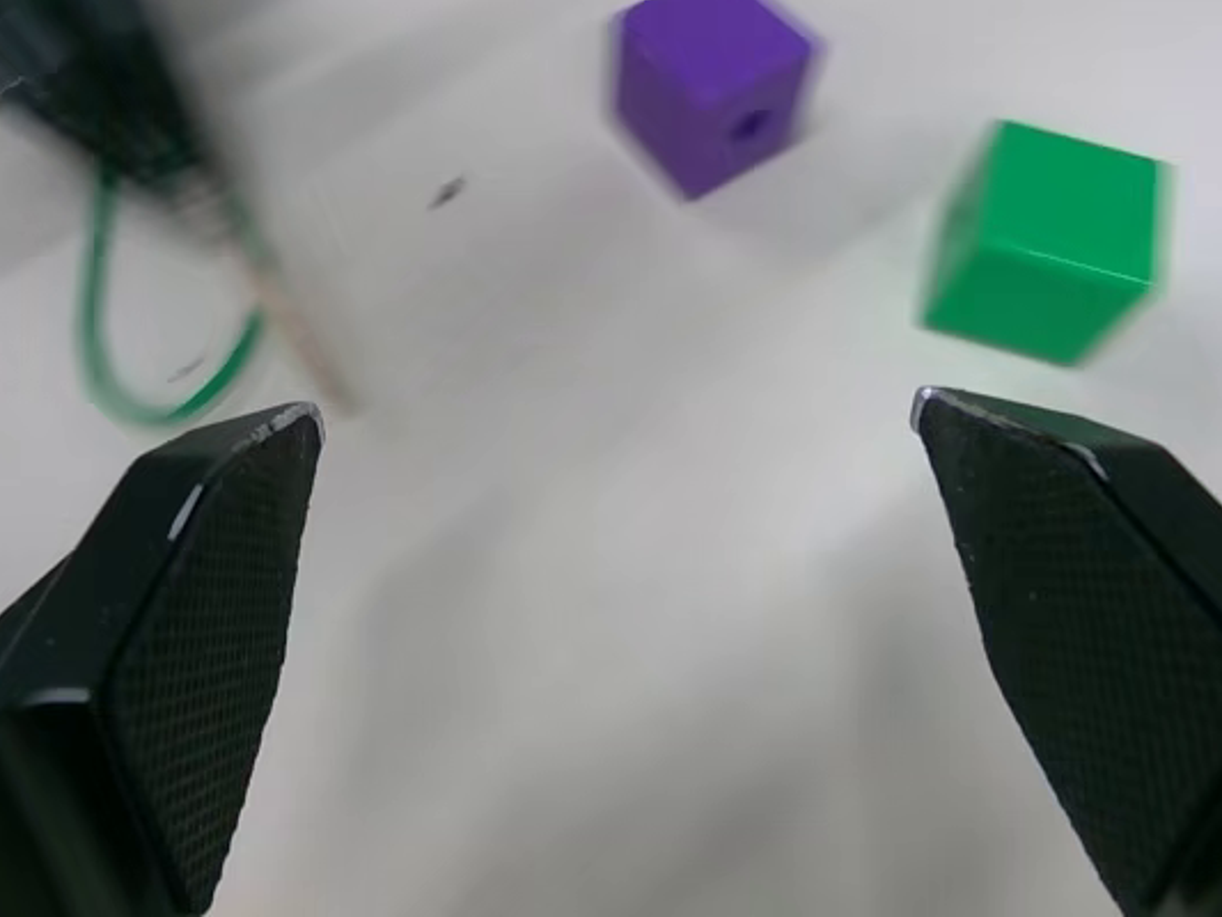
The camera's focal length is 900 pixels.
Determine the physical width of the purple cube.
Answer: 1.4 inches
